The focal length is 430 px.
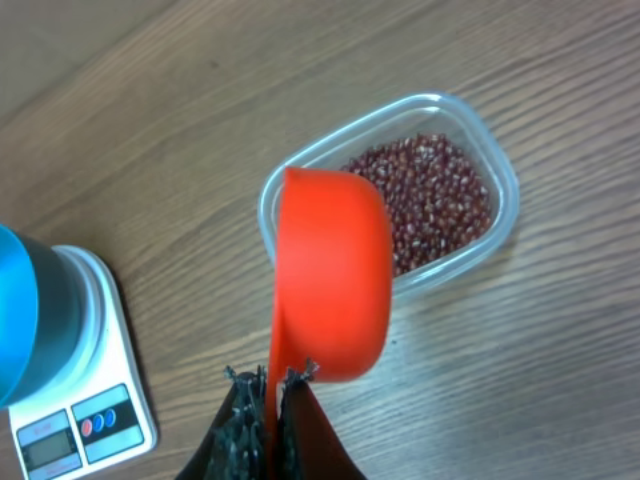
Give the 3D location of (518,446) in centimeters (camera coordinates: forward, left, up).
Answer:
(30.1, -13.2, -13.8)

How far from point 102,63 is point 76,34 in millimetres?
38

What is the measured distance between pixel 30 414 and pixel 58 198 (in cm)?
22.8

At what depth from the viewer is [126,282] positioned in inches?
16.33

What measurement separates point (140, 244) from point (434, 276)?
0.29m

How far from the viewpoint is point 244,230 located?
38.8 cm

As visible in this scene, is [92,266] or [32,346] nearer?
[32,346]

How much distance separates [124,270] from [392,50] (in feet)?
1.07

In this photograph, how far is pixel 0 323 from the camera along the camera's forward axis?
39.9 cm

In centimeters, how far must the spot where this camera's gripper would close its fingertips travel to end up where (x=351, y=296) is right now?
2.7

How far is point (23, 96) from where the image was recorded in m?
0.50

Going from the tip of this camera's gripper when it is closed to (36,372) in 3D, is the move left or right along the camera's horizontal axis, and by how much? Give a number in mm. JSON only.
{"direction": "left", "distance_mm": 216}

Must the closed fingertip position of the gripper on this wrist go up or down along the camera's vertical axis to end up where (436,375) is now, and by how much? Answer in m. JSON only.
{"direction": "down", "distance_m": 0.064}

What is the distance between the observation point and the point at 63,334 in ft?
1.13

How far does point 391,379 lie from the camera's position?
1.086ft

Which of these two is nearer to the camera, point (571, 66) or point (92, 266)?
point (571, 66)

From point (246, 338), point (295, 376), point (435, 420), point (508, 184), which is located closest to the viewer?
point (295, 376)

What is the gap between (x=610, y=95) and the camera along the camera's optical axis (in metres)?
0.33

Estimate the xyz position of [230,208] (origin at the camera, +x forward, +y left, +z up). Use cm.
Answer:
(39.6, 8.4, 2.9)

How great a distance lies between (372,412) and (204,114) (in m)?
0.31

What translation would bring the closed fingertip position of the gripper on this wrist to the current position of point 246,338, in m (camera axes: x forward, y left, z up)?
(0.275, 0.056, -0.050)

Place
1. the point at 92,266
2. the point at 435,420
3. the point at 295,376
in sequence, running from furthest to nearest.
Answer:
1. the point at 92,266
2. the point at 435,420
3. the point at 295,376

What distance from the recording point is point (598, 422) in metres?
0.29

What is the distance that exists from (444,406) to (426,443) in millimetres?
30

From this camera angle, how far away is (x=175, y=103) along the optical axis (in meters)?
0.44

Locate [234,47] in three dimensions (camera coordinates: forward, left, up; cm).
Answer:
(42.8, 8.7, 19.4)
